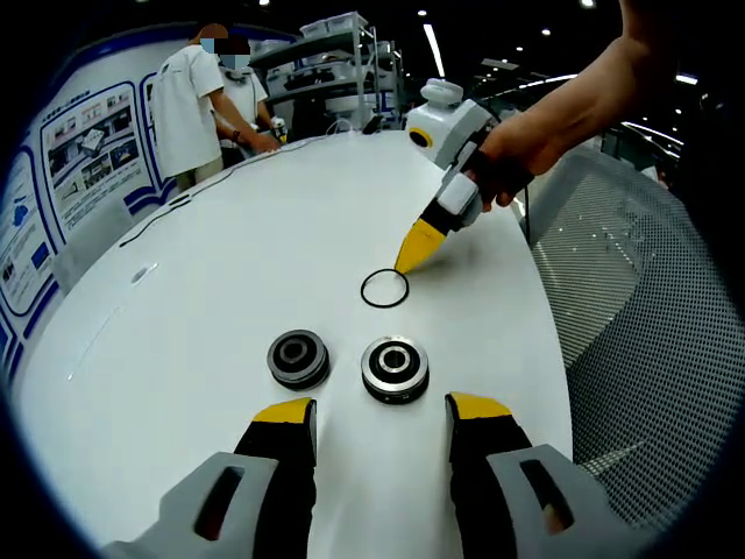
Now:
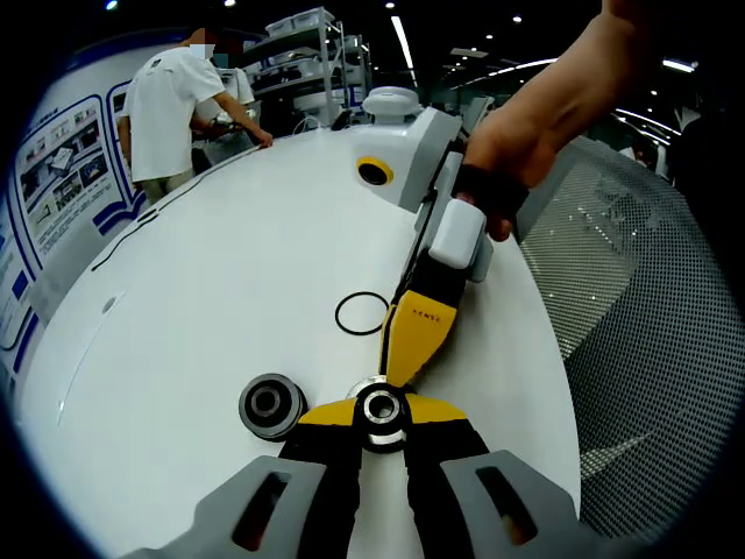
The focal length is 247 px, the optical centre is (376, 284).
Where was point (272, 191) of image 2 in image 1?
[306, 185]
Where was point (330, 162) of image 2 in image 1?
[361, 163]
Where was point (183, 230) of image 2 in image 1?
[217, 213]
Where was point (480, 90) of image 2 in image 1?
[509, 102]
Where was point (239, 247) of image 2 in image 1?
[274, 230]
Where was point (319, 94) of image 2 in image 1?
[351, 98]
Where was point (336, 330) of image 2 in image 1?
[360, 302]
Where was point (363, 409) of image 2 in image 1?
[378, 360]
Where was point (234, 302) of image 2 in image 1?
[268, 275]
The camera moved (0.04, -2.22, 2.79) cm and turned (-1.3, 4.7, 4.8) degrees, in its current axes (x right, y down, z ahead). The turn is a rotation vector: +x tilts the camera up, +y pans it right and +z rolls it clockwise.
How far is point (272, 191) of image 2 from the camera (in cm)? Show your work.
Same point in image 1: (306, 185)
Lens distortion: too large to triangulate
Depth ≈ 43.6 cm
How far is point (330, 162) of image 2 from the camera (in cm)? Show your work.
Same point in image 1: (361, 163)
Lens distortion: too large to triangulate
Depth ≈ 56.3 cm
